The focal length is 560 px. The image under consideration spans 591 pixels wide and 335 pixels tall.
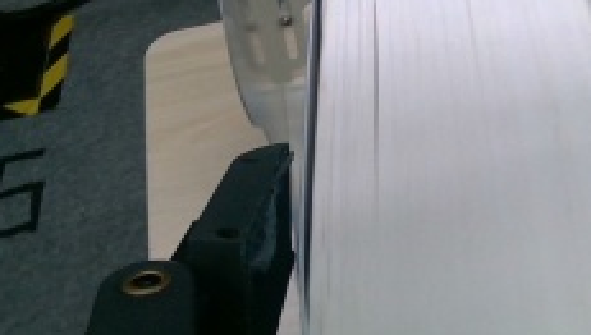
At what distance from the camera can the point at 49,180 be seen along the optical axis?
1.21m

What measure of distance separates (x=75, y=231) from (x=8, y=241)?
0.13 meters

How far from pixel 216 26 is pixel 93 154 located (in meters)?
0.87

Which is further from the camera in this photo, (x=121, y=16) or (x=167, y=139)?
(x=121, y=16)

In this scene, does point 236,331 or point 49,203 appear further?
point 49,203

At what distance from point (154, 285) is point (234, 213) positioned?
0.02 m

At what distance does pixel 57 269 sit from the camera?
42.24 inches

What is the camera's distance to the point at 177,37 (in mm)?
443

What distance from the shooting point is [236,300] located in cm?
8.0

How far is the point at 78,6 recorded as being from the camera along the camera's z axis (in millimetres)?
1543

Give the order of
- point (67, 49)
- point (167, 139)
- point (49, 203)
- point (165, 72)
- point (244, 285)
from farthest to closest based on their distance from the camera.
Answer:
point (67, 49), point (49, 203), point (165, 72), point (167, 139), point (244, 285)

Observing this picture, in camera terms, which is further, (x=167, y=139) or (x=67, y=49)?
(x=67, y=49)

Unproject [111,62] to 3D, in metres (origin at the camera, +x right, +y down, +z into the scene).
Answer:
(-0.441, -0.254, 1.390)

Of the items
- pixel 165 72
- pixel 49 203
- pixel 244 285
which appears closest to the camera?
pixel 244 285

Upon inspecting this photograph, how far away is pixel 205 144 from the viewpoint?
37.6cm

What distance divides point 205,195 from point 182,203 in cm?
1.5

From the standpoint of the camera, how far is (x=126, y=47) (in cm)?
141.6

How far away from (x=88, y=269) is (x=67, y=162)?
0.28 meters

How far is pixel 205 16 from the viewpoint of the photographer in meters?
1.45

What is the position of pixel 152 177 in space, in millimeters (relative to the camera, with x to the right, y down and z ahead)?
(-90, 7, 367)

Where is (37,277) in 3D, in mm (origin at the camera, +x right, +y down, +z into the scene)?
(-470, 202, 1070)

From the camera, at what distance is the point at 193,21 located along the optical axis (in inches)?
56.64

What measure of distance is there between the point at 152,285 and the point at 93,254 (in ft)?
3.52
